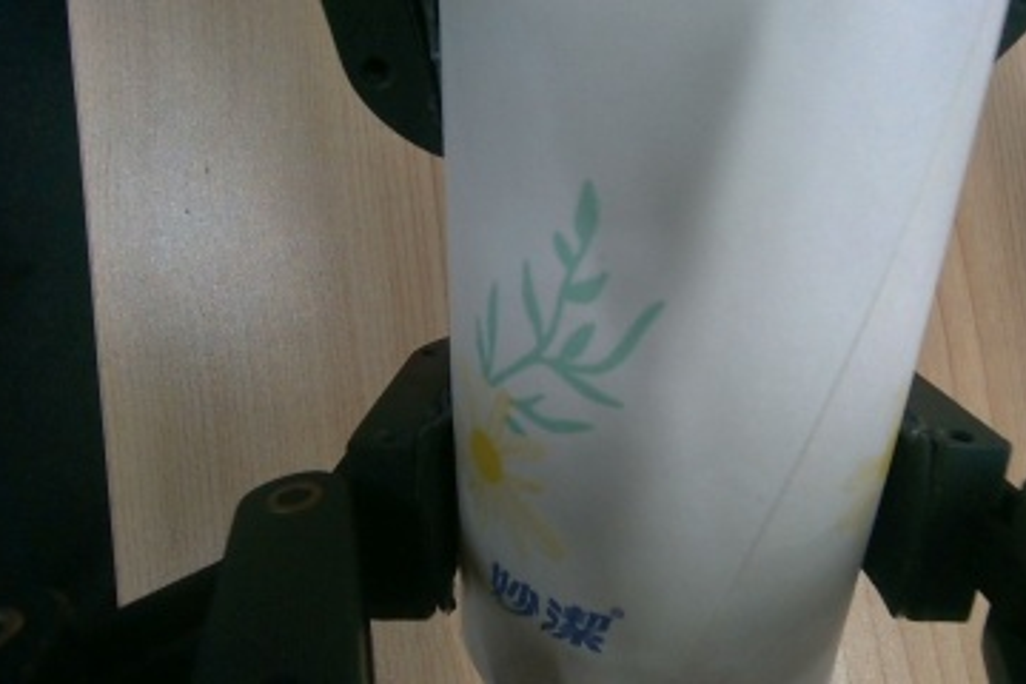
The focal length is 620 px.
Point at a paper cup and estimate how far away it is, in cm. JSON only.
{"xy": [705, 149], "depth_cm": 4.7}
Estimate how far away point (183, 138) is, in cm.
15.5
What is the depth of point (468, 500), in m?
0.069
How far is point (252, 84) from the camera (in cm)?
15.8
